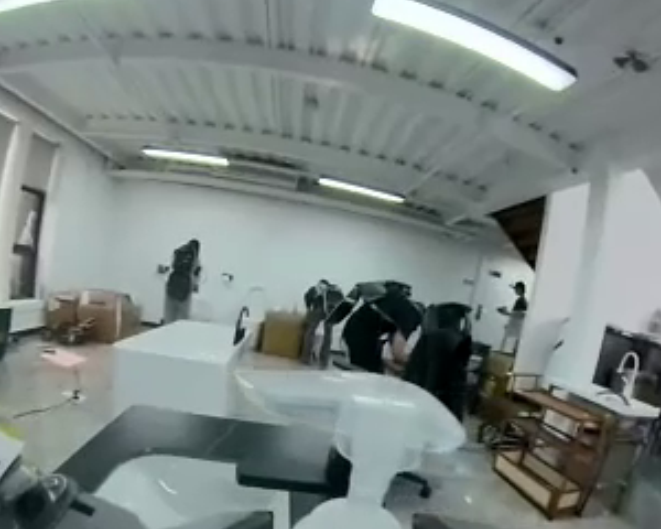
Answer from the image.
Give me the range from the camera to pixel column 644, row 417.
1485 millimeters

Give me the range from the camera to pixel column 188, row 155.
4636 millimeters

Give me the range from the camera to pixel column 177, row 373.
1974 millimeters

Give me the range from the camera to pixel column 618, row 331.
2298 millimeters

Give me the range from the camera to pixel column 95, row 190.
4906 millimeters

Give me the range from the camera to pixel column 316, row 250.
5380 millimeters

